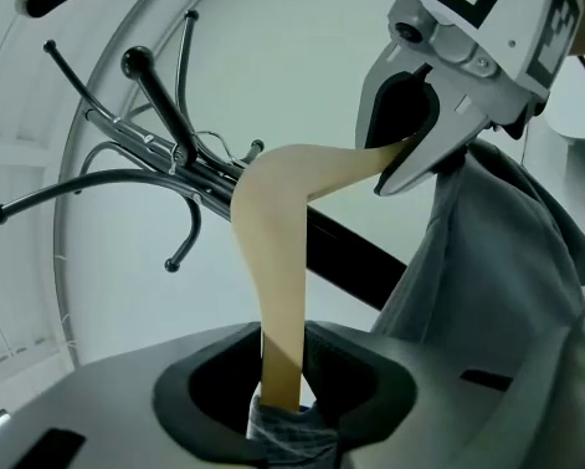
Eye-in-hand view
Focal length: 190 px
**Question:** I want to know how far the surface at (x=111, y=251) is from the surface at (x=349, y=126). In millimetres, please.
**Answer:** 1279 mm

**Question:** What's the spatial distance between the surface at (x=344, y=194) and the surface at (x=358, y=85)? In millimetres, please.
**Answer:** 476 mm

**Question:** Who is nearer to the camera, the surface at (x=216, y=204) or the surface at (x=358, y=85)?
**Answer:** the surface at (x=216, y=204)

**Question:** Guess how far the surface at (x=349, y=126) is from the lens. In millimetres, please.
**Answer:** 664 mm

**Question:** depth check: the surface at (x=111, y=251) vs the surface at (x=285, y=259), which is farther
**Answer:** the surface at (x=111, y=251)

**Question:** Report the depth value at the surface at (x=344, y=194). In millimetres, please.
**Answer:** 683 mm

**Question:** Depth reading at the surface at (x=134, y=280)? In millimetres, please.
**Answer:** 715 mm

